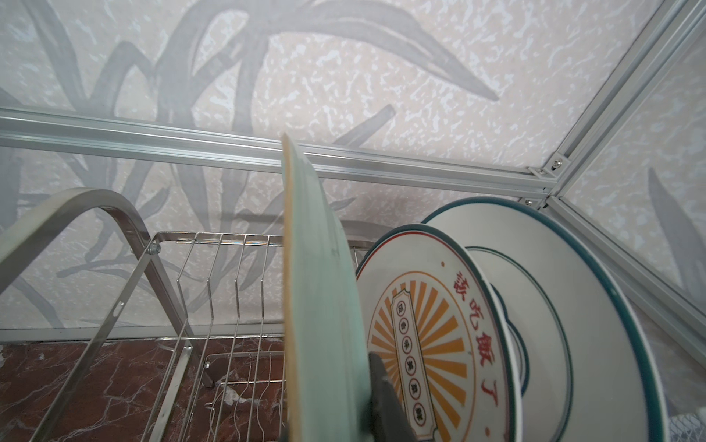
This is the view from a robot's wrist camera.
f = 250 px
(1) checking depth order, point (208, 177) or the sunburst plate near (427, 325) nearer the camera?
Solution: The sunburst plate near (427, 325).
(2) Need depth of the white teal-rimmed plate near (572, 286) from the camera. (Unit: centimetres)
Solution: 12.3 cm.
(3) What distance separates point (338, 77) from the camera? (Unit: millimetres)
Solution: 279 mm.
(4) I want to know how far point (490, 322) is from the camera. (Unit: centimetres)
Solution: 11.9 cm.
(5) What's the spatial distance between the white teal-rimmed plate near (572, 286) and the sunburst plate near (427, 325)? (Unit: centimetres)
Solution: 8.1 cm.
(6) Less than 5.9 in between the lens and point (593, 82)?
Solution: No.
